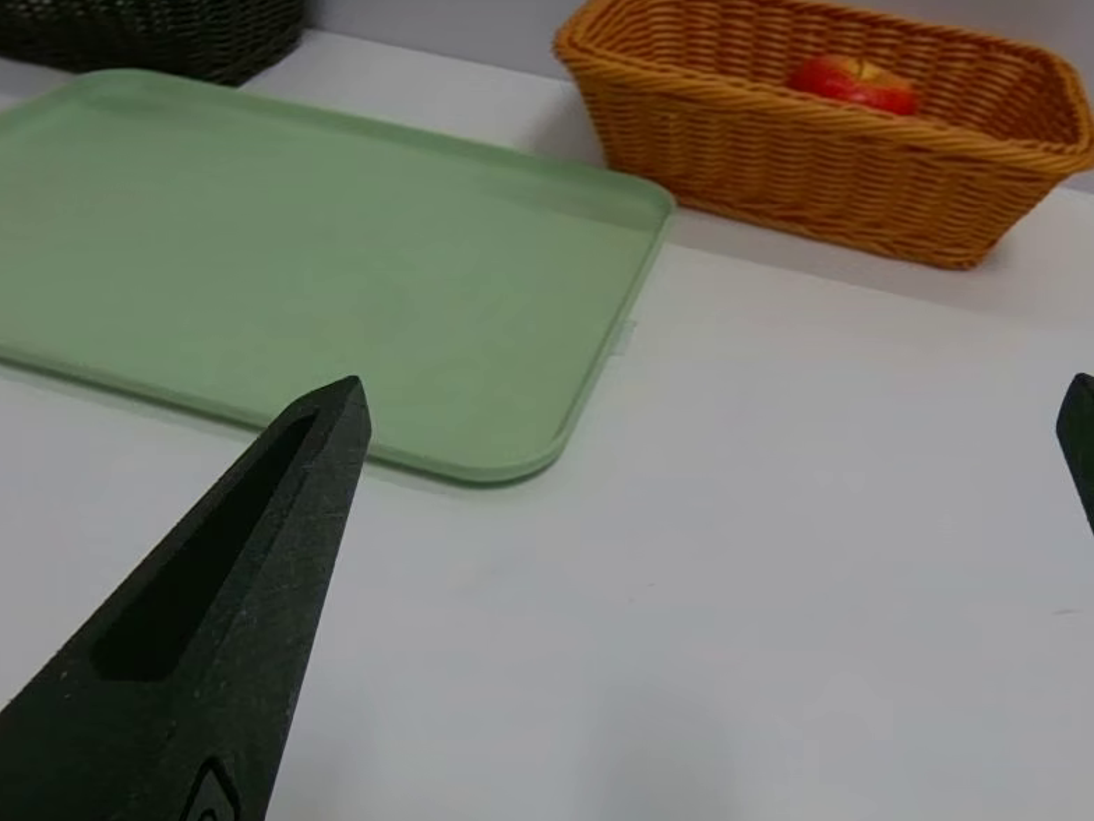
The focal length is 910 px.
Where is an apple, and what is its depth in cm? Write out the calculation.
Location: (851, 80)
Edge pixels: (798, 68), (916, 97)
Size in the image = √((916 − 798)² + (97 − 68)²) = 122 px
Real size ≈ 6.8 cm
Depth = focal length × real size ÷ size in the image = 910 × 6.8 ÷ 122 = 50.7 cm
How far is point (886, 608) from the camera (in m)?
0.324
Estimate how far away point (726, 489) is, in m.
0.361
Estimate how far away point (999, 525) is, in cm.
36.2
